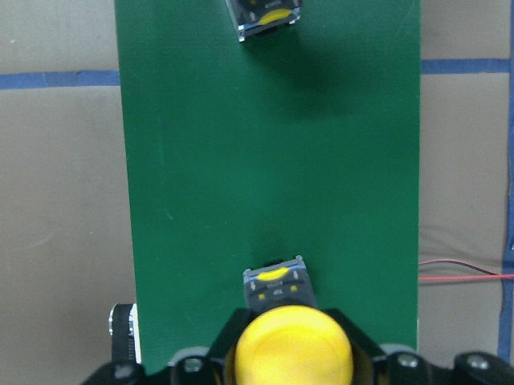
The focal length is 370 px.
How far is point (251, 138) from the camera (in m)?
0.19
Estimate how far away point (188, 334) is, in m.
0.20
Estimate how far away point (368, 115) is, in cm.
18.6
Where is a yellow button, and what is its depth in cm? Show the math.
Pixel: (295, 345)
Opposite edges: (237, 345), (349, 345)
Apparent size = 349 − 237 = 112 px
True size ≈ 3.9 cm
Distance from the camera = focal length × true size / apparent size = 370 × 3.9 / 112 = 12.9 cm
